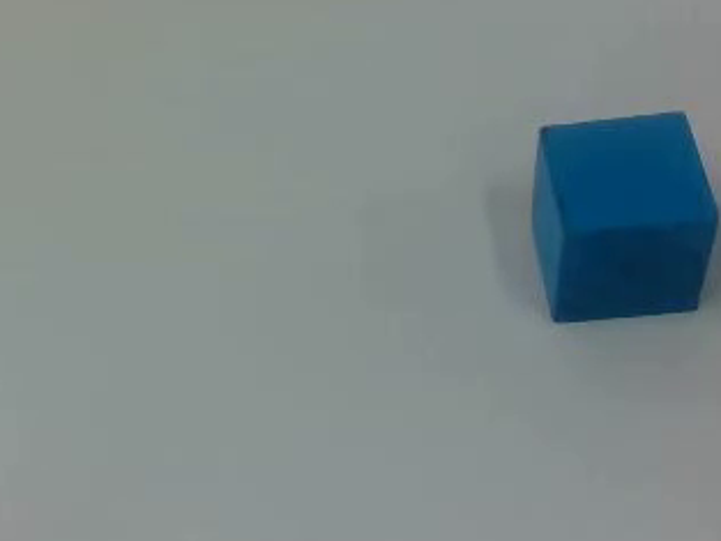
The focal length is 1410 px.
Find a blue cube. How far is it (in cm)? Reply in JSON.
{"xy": [625, 217], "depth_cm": 45.6}
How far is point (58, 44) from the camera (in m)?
0.625
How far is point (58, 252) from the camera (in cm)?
54.5
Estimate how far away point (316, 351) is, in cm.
49.8
